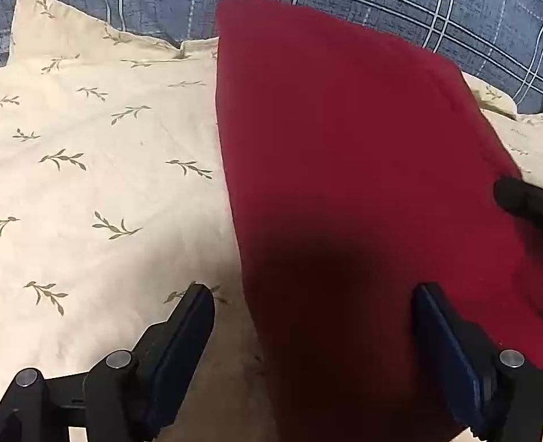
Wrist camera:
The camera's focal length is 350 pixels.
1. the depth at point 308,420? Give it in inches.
The depth is 4.3 inches.
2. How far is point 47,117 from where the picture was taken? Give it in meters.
It's 0.190 meters away.
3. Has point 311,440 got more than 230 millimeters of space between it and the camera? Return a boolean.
False
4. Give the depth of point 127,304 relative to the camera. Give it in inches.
The camera is 5.2 inches from point 127,304.
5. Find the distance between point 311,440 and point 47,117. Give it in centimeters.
Just about 23.0 centimeters.
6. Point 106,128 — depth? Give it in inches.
Its depth is about 7.3 inches.
